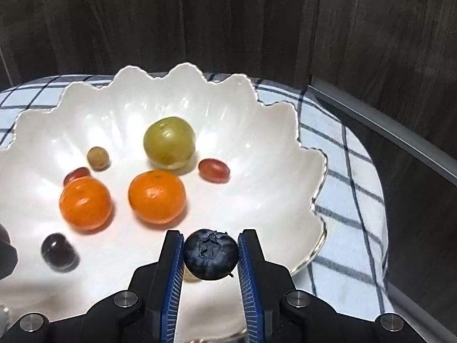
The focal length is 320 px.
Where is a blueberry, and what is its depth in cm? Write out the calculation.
Location: (211, 254)
Edges: (205, 280), (215, 230)
Span in pixels = √((215 - 205)² + (280 - 230)²) = 51 px
True span ≈ 1.9 cm
Distance = focal length · true span / span in pixels = 320 · 1.9 / 51 = 11.9 cm
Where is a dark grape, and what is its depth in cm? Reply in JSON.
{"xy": [59, 251], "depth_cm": 20.8}
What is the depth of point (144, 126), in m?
0.322
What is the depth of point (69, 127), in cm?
30.1
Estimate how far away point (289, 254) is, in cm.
18.1
